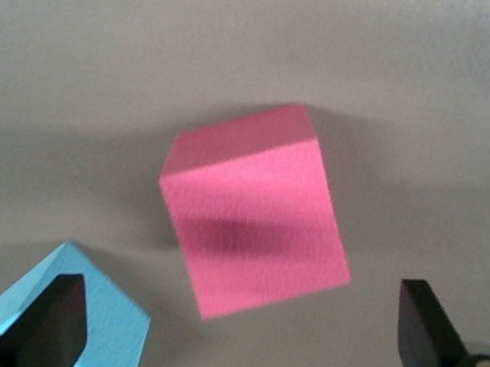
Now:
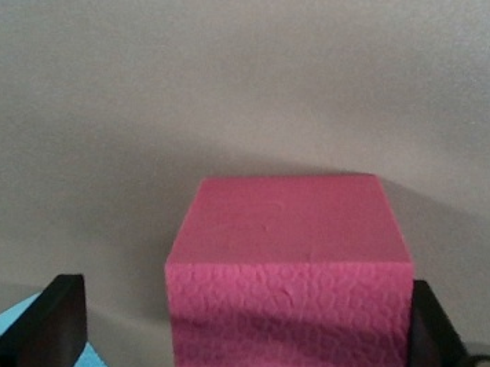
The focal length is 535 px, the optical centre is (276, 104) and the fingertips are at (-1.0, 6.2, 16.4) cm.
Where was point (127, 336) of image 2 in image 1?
[134, 263]
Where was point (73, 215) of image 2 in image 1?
[77, 181]
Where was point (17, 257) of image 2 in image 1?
[41, 220]
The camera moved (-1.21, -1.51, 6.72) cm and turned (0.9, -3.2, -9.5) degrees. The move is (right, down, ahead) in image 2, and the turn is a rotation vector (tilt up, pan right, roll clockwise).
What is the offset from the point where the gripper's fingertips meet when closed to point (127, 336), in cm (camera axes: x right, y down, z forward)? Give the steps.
Match in image 1: (134, 263)
Lens distortion: small
Without the rotation = (134, 263) rotated by (-0.9, 3.2, 9.5) degrees = (140, 247)
Shift in y = 247 − 336 = -89 px
Pixels from centre = 247 − 104 = 143 px
Depth = (focal length × move down − pixels from centre × move ahead) ÷ shift = (535 × (-1.51) − 143 × 6.72) ÷ (-89) = (-807.85 − 960.96) ÷ (-89) = -1768.81 ÷ (-89) = 19.9 cm
Right of the camera = (x − centre x) × depth ÷ focal length = (127 − 276) × 19.9 ÷ 535 = -5.5 cm
Down from the camera = (y − centre y) × depth ÷ focal length = (336 − 104) × 19.9 ÷ 535 = 8.6 cm
From the fingertips = (right, down, depth) − fingertips = (-5.5, 8.6, 19.9) − (-1.0, 6.2, 16.4) = (-4.5, 2.4, 3.5) cm
Would the fingertips close on that exact spot? no
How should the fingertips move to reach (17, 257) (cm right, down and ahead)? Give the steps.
Match in image 1: (41, 220)
Lens distortion: small
Without the rotation = (41, 220) rotated by (-0.9, 3.2, 9.5) degrees = (59, 189)
Shift in y = 189 − 257 = -68 px
Pixels from centre = 189 − 104 = 85 px
Depth = (focal length × move down − pixels from centre × move ahead) ÷ shift = (535 × (-1.51) − 85 × 6.72) ÷ (-68) = (-807.85 − 571.2) ÷ (-68) = -1379.05 ÷ (-68) = 20.3 cm
Right of the camera = (x − centre x) × depth ÷ focal length = (17 − 276) × 20.3 ÷ 535 = -9.8 cm
Down from the camera = (y − centre y) × depth ÷ focal length = (257 − 104) × 20.3 ÷ 535 = 5.8 cm
From the fingertips = (right, down, depth) − fingertips = (-9.8, 5.8, 20.3) − (-1.0, 6.2, 16.4) = (-8.8, -0.4, 3.9) cm
Would the fingertips close on that exact spot? no
